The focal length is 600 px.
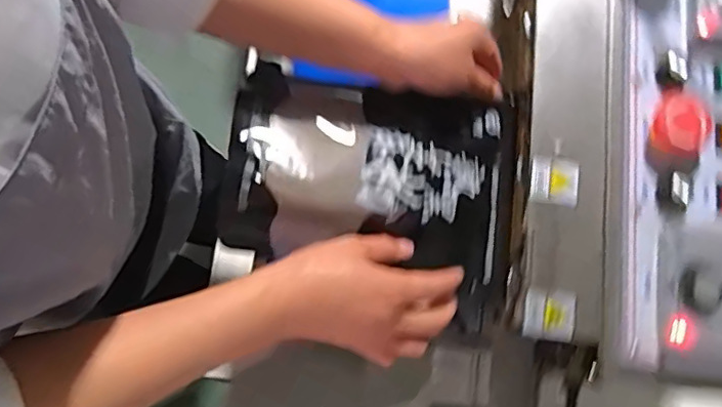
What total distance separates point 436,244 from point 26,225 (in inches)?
11.45

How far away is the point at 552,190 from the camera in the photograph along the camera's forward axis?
0.407m

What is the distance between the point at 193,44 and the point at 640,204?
100.0 cm

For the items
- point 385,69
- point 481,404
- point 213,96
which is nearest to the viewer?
point 385,69

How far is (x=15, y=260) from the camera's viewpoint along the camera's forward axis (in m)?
0.270

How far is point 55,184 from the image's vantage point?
0.880ft

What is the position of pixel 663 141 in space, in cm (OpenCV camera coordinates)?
(20.6, -4.2, 39.2)

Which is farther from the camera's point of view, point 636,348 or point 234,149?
point 234,149

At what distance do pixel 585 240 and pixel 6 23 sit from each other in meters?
0.345

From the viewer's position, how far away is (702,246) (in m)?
0.373

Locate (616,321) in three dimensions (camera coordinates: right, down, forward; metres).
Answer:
(0.169, 0.078, 0.387)

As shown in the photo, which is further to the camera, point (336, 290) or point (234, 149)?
point (234, 149)

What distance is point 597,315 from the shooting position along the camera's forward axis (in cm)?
39.2

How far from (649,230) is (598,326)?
0.073 meters

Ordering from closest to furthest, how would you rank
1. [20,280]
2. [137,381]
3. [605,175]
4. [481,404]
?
1. [20,280]
2. [137,381]
3. [605,175]
4. [481,404]

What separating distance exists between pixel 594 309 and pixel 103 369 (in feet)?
1.007

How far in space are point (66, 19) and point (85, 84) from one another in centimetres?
3.0

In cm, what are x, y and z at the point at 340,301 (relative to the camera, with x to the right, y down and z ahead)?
(-1.3, 6.4, 39.6)

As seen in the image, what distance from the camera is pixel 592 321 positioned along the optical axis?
1.286ft

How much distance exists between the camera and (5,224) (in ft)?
0.813

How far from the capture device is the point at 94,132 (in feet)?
0.950

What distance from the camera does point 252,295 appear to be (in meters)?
0.397

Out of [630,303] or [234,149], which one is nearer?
[630,303]
